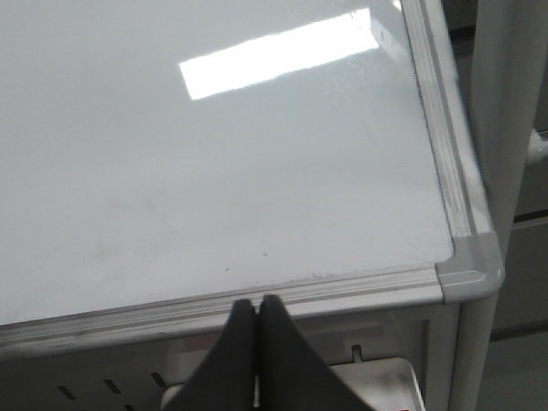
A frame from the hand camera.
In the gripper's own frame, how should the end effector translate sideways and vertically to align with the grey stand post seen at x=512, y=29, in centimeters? Right: 10.0 centimeters / up: 7.5 centimeters
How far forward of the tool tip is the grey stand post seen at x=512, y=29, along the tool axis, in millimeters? 90 millimeters
